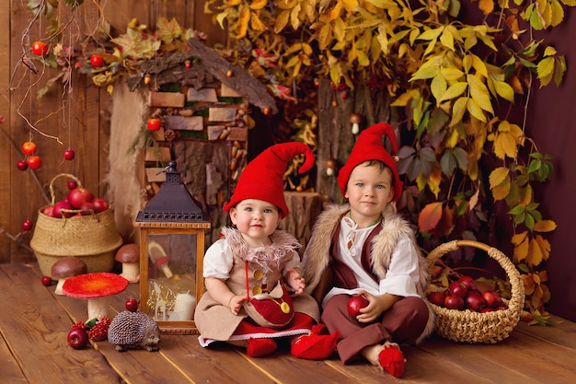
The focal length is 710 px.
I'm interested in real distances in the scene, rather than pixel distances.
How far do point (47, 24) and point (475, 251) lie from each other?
91.0 inches

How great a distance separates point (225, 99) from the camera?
11.0ft

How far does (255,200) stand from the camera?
8.09ft

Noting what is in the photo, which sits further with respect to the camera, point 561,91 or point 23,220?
point 23,220

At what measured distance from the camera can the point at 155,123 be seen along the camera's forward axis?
319 centimetres

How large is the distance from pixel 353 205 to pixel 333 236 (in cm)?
16

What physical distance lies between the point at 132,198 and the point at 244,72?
31.9 inches

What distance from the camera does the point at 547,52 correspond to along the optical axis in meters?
2.82

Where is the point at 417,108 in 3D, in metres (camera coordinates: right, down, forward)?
(0.57, -0.37, 3.11)

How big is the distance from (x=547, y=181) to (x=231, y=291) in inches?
55.7

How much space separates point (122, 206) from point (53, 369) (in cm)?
146

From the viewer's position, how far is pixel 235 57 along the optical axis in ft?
11.3

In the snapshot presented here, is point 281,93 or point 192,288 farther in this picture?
point 281,93

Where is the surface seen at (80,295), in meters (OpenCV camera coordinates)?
(-0.71, 0.35, 2.43)

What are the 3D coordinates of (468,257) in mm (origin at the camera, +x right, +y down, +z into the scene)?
(797, 288, 3121)

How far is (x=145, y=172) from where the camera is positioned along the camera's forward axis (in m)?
3.32

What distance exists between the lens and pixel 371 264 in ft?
8.55

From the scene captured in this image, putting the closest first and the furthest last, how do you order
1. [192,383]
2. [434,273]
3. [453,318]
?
[192,383] < [453,318] < [434,273]

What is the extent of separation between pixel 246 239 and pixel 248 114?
1.03m

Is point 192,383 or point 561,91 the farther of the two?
point 561,91

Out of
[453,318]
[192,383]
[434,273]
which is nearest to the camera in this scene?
[192,383]

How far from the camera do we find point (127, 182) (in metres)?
3.46

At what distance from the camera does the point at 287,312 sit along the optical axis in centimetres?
245
